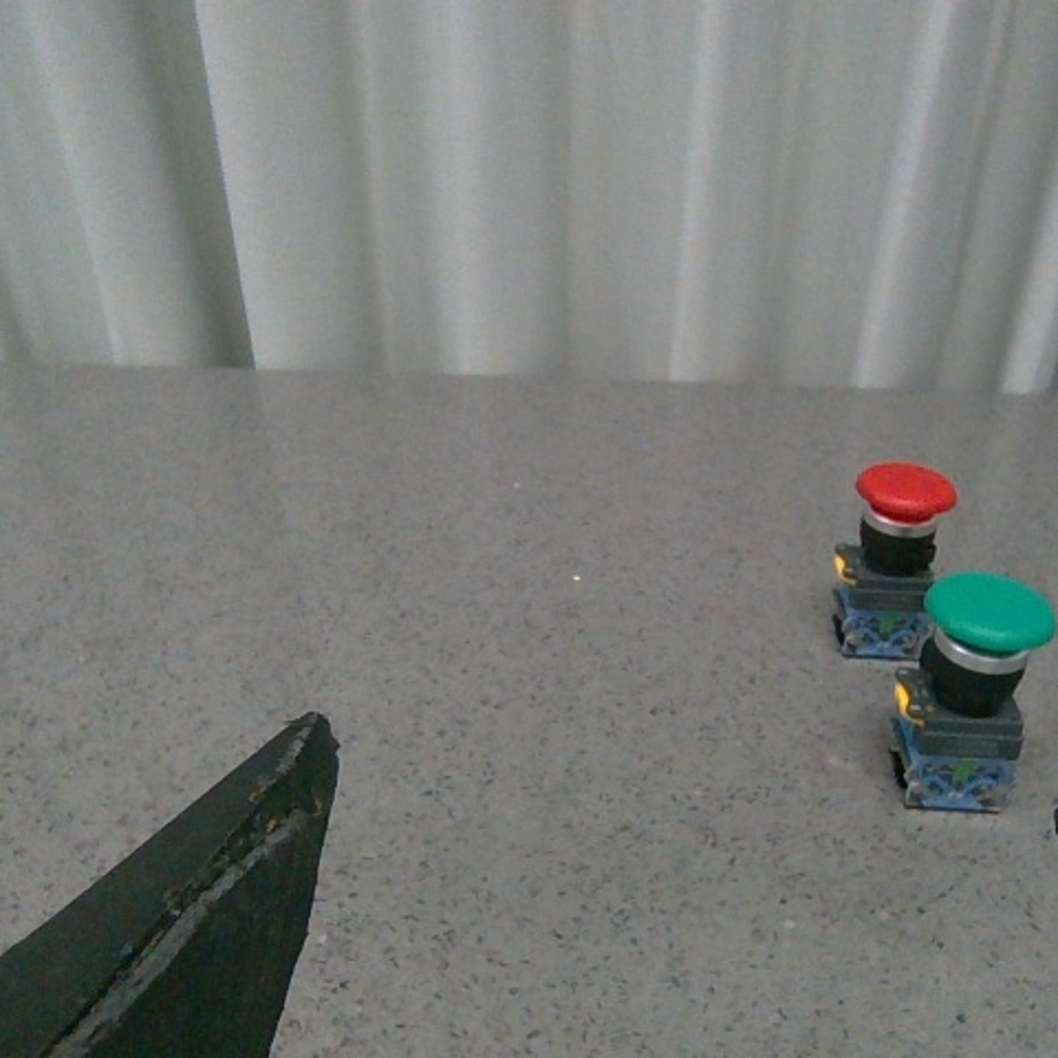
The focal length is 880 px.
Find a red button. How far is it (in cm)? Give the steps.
Pixel: (911, 494)
Edges: (860, 493), (955, 493)
Span in the image = 955 − 860 = 95 px
True span ≈ 3.6 cm
Depth = focal length × true span ÷ span in the image = 880 × 3.6 ÷ 95 = 33.3 cm
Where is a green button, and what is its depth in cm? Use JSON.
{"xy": [986, 611], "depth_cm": 26.1}
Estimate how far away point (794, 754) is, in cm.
31.8
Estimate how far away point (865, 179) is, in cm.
61.9
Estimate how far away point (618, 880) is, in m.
0.268
